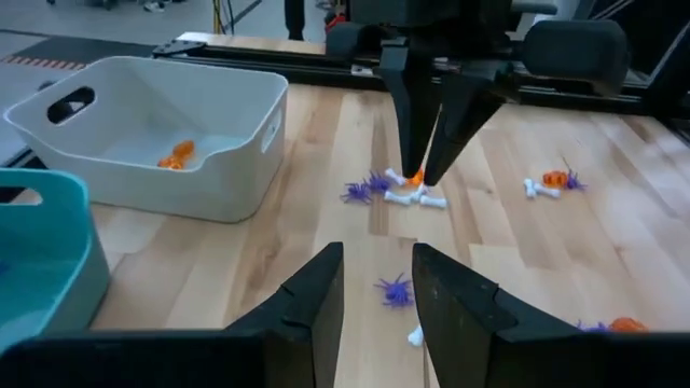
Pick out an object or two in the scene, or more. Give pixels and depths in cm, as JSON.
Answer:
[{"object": "grey bin", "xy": [233, 161], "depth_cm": 25.7}]

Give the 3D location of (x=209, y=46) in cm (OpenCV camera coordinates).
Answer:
(-22.0, -23.9, 55.2)

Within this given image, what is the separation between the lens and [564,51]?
158 mm

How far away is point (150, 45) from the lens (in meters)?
2.711

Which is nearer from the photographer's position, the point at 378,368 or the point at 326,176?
the point at 378,368

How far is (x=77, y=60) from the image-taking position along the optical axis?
8.097 feet

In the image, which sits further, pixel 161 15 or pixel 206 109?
pixel 161 15

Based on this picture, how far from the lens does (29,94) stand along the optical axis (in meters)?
2.086

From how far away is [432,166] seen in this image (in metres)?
0.232

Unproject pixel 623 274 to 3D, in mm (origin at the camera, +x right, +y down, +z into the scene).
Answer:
(227, 63, 284)

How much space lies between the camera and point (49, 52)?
8.298 ft

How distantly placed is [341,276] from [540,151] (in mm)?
408

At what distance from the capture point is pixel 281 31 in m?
2.952

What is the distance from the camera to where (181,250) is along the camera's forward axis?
0.909 ft

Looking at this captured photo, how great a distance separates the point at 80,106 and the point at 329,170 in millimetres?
250

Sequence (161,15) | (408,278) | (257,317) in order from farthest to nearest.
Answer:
1. (161,15)
2. (408,278)
3. (257,317)

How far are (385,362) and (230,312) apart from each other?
11.0 cm

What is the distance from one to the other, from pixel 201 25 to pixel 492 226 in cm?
351.8
